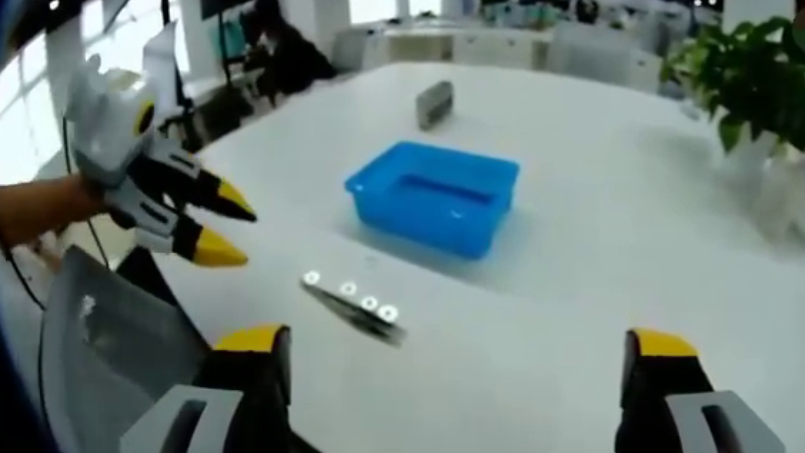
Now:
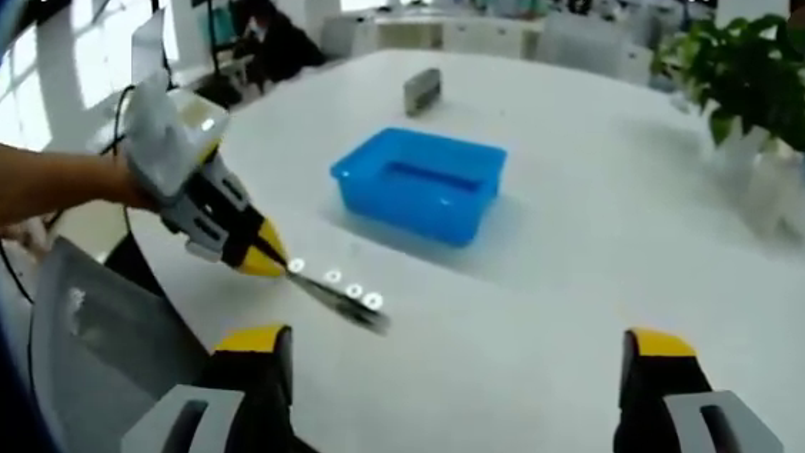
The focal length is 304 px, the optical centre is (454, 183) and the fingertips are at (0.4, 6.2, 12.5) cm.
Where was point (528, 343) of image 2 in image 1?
[539, 353]
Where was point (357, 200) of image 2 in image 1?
[372, 214]
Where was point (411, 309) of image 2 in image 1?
[425, 320]
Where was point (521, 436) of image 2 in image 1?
[529, 443]
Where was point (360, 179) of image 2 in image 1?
[374, 192]
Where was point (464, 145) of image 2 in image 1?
[477, 158]
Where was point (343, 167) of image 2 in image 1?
[357, 181]
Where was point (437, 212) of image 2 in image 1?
[450, 225]
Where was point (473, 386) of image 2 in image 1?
[484, 395]
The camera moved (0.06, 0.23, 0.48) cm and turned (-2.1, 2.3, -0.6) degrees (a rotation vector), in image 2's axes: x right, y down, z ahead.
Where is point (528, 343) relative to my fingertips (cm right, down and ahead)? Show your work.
Same point in image 1: (539, 353)
Lens distortion: too large to triangulate
Estimated depth ≈ 21.0 cm
Right of the camera ≈ 5.8 cm
Down from the camera ≈ 12.5 cm
Offset = (right, down, depth) - fingertips = (5.8, 12.5, 21.0) - (0.4, 6.2, 12.5) = (5.4, 6.3, 8.5) cm
Between the fingers? no
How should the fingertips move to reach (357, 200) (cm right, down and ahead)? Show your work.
Same point in image 1: (372, 214)
Lens distortion: small
Without the rotation = (372, 214) rotated by (2.1, -2.3, 0.6) degrees = (359, 202)
Parallax in x = 359 - 357 = 2 px, too small to triangulate
Estimated depth ≈ 32.2 cm
Right of the camera ≈ -10.7 cm
Down from the camera ≈ 1.9 cm
Offset = (right, down, depth) - fingertips = (-10.7, 1.9, 32.2) - (0.4, 6.2, 12.5) = (-11.1, -4.3, 19.7) cm
Between the fingers? no
